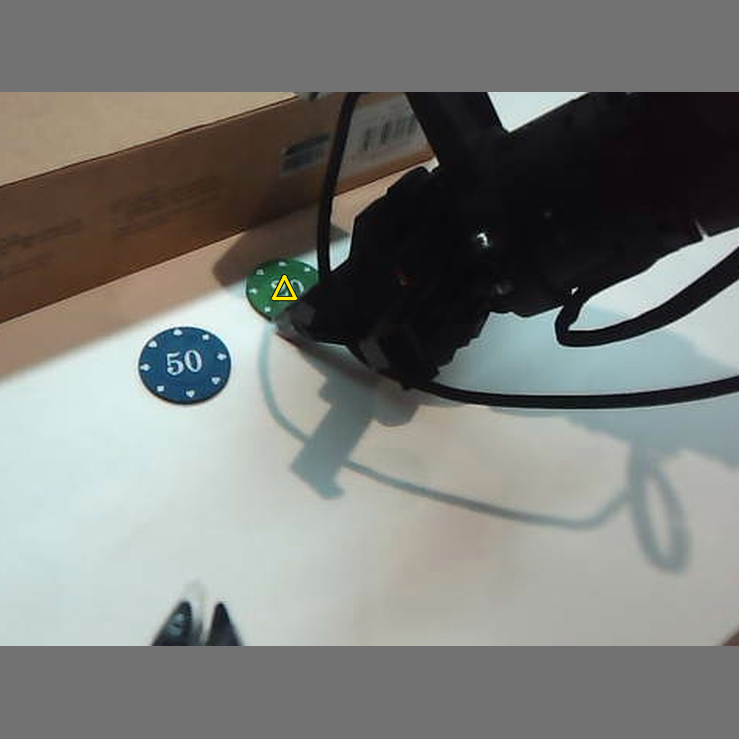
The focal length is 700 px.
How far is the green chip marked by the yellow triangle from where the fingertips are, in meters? 0.239 m
